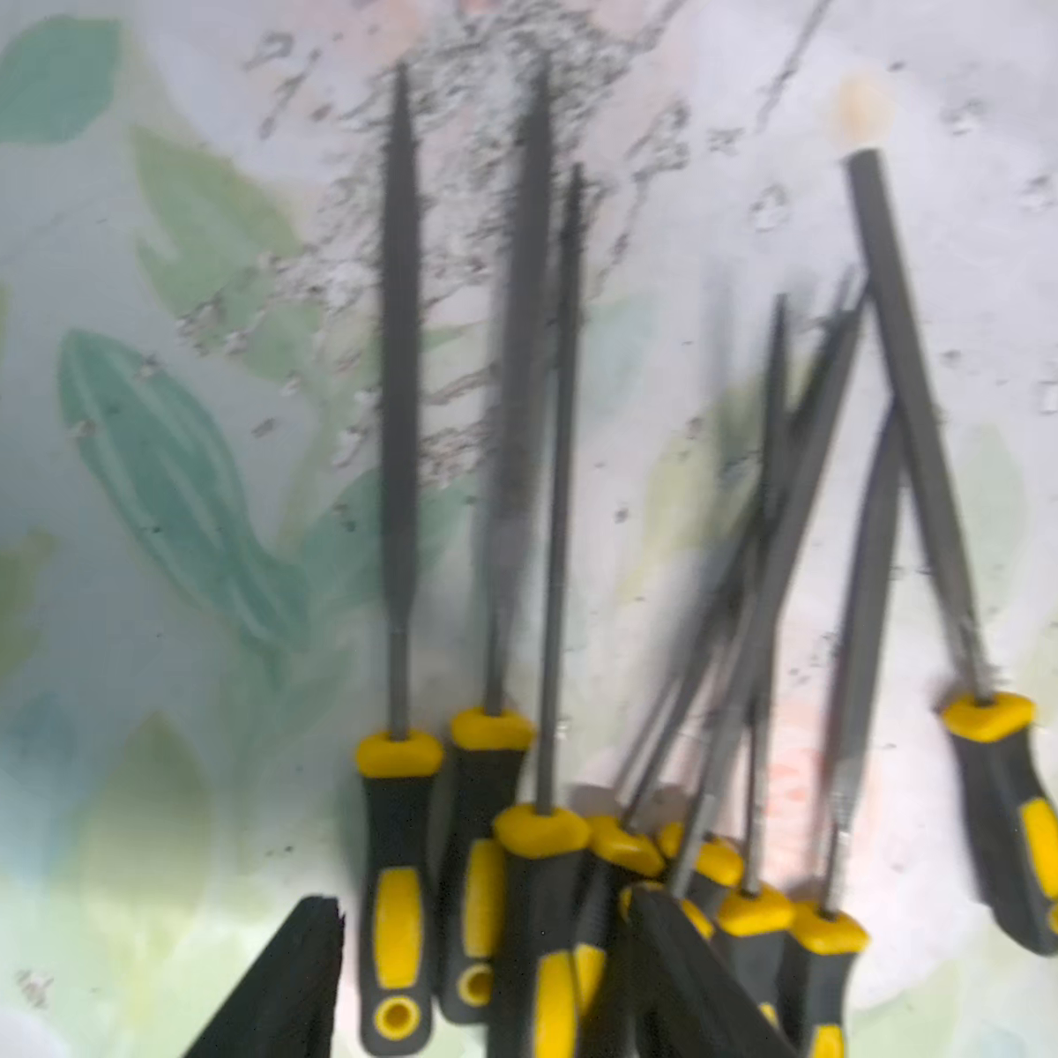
Q1. The black-and-yellow rubber handle at (1022, 857) is how far from the camera? No need to be exact.
A1. 13 centimeters

Q2. What would the black-and-yellow rubber handle at (1022, 857) measure tip to tip? No need to be exact.
A2. 6 centimeters

